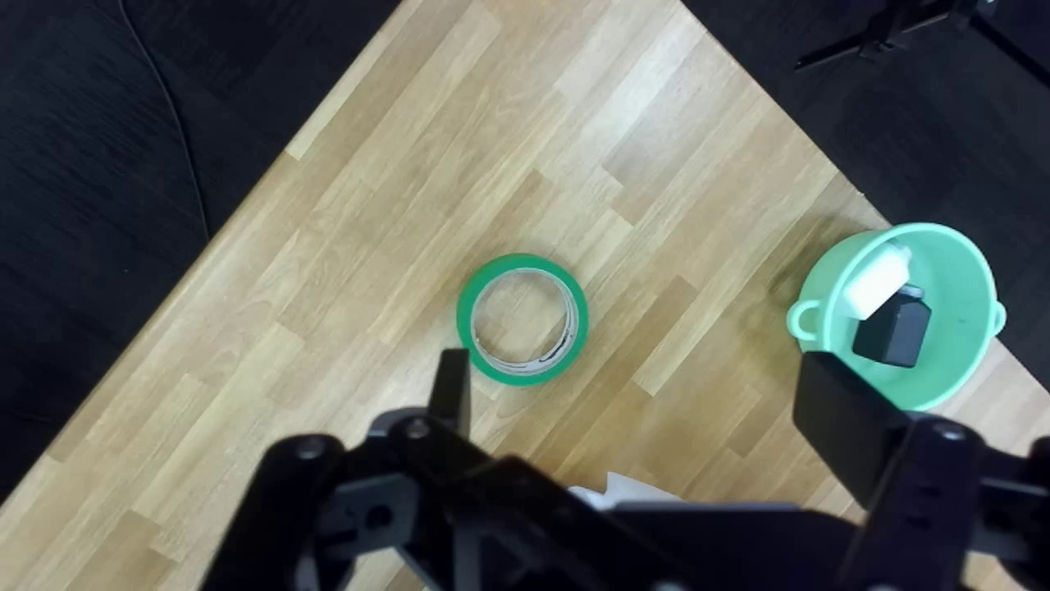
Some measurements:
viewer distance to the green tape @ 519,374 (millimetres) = 458
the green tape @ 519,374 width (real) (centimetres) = 9.9
